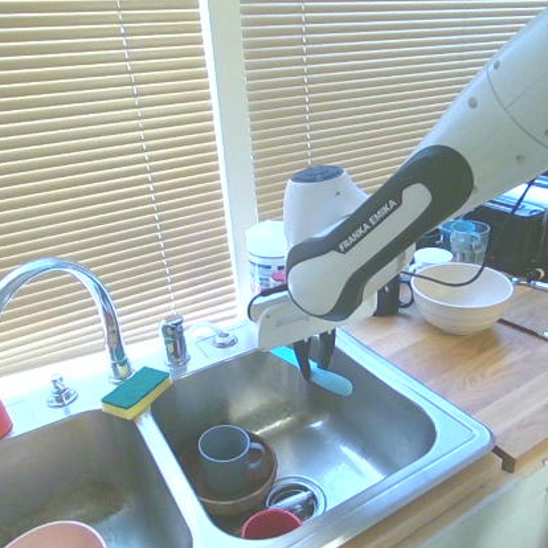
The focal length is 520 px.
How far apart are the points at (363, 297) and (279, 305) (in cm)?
17.7
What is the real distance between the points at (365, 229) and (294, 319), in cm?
27.3
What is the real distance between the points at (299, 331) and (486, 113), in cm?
42.7
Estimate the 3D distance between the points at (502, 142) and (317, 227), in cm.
27.2
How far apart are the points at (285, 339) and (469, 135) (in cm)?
41.6
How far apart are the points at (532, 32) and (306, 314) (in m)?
0.465
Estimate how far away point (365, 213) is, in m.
0.513
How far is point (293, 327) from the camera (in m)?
0.761
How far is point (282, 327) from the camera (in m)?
0.752
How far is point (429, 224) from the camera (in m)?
0.482
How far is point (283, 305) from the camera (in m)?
0.733
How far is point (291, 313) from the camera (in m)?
0.749
